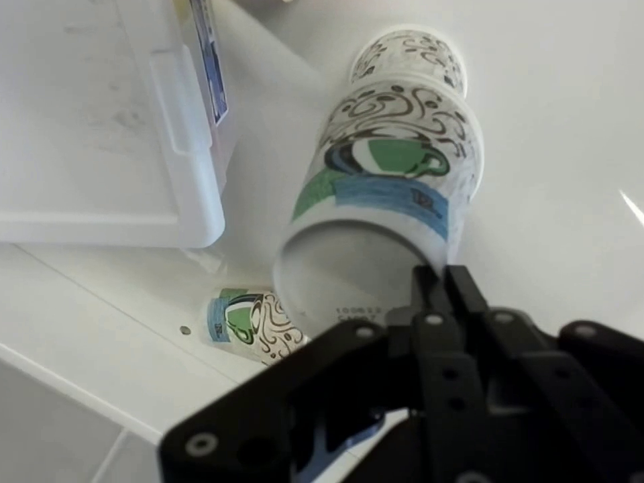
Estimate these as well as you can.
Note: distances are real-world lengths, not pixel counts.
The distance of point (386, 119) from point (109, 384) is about 0.455 m.
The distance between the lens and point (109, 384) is 0.529 m.
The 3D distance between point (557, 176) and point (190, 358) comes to 0.453 m.
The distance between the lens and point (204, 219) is 0.326 m.
